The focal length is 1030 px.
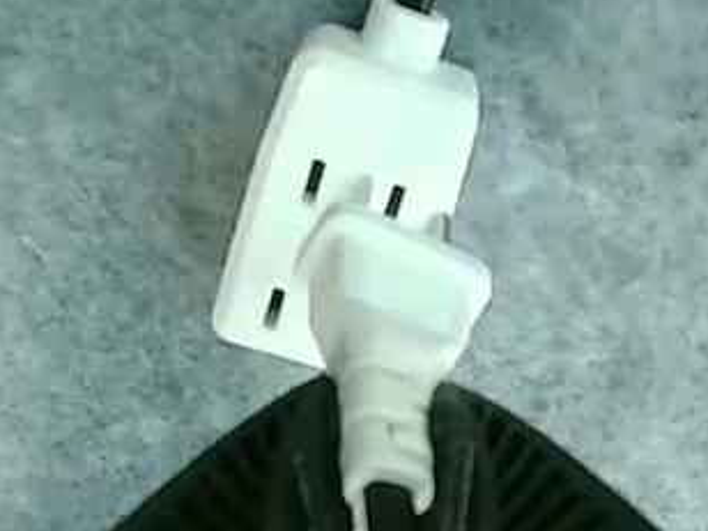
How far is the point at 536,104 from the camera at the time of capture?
0.508ft

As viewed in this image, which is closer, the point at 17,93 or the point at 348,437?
the point at 348,437

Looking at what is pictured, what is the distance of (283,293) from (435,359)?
4.0 centimetres

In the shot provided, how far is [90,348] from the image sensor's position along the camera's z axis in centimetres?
18.7

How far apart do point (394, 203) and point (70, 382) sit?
0.247ft

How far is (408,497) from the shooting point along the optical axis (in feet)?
0.365

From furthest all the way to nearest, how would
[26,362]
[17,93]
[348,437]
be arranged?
1. [26,362]
2. [17,93]
3. [348,437]

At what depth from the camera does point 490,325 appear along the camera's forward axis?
0.176 meters

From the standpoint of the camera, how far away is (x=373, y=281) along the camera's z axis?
0.124 meters

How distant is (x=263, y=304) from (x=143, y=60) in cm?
4.1

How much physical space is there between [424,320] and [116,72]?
0.068m

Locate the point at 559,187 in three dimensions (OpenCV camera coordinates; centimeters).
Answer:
(3.3, -1.2, 16.1)

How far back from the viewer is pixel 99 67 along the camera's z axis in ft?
0.524

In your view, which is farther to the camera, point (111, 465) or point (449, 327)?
point (111, 465)

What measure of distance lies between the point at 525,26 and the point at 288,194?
0.139 ft

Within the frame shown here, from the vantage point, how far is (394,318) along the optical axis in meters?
0.123

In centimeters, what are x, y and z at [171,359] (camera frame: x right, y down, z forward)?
(-3.2, 1.6, 18.7)

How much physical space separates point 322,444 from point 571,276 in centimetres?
6.9

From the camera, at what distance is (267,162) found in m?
0.147

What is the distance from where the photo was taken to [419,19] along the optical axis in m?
0.141

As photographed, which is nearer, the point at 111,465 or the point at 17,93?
the point at 17,93

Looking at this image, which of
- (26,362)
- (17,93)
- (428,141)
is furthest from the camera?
(26,362)

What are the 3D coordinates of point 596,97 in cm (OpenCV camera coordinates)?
(3.7, -2.5, 15.3)
